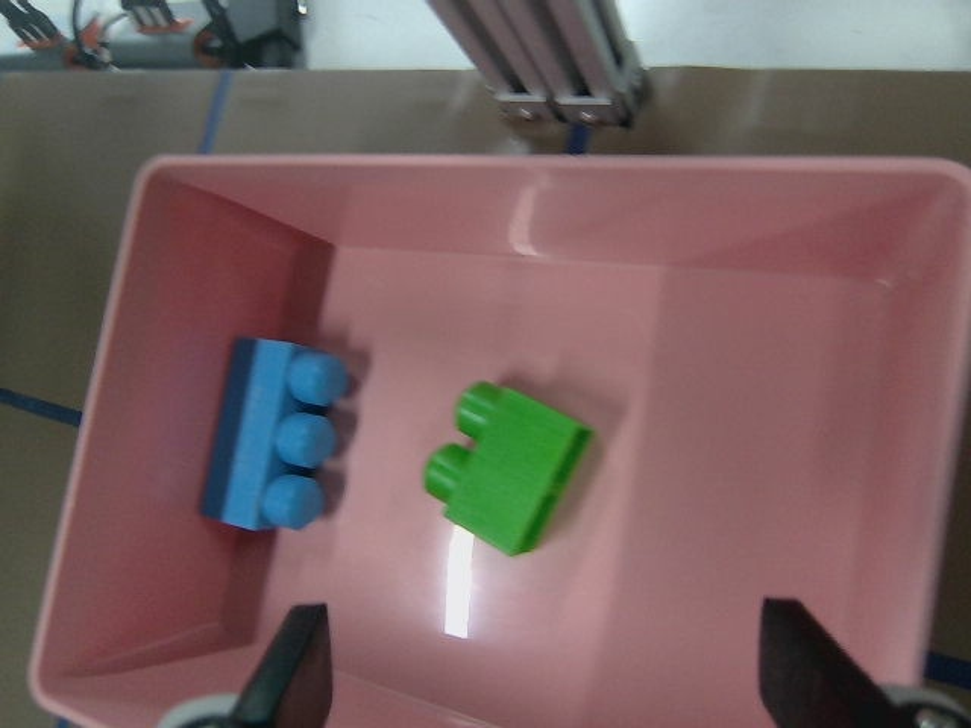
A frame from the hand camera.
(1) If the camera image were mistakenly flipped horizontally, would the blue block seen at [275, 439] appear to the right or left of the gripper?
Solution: right
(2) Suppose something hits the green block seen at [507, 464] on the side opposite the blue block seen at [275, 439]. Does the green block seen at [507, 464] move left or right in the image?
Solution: left
